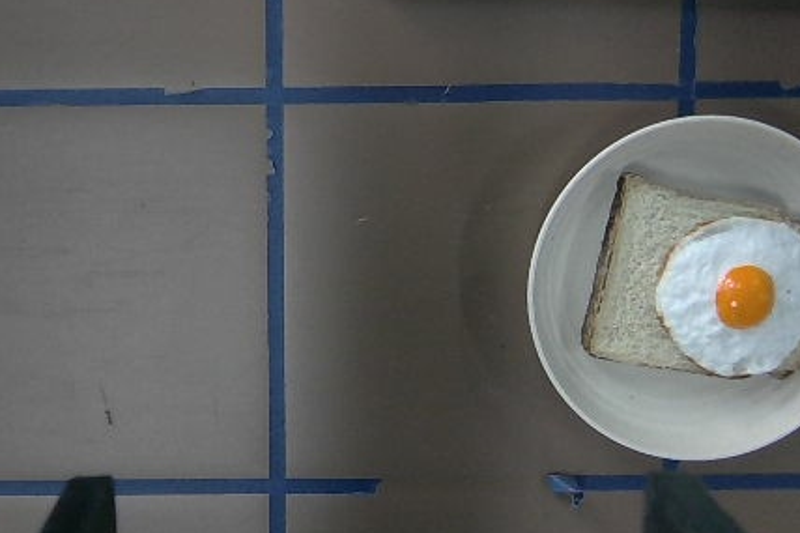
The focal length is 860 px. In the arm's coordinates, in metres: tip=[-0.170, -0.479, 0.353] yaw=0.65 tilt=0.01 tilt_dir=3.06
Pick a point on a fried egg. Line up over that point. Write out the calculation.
Fried egg: at (741, 281)
Spot straight below the gripper: (331, 224)
Gap right in the picture ≈ 0.230 m
Gap up in the picture ≈ -0.029 m
Picture right, in the arm's axes = (cos(yaw), sin(yaw)) = (cos(0.65), sin(0.65)) = (0.796, 0.605)
Picture up, in the arm's axes = (-sin(yaw), cos(yaw)) = (-0.605, 0.796)
Move = gap right · picture right + gap up · picture up = 0.230 · (0.796, 0.605) + (-0.029) · (-0.605, 0.796) = (0.201, 0.116) m
Target = tip + move = (-0.170, -0.479) + (0.201, 0.116) = (0.031, -0.363) m
Distance to move = √(0.201² + 0.116²) = 0.232 m
Lined up to begin with (within 0.02 m)? 0.232 ≥ 0.02, so no
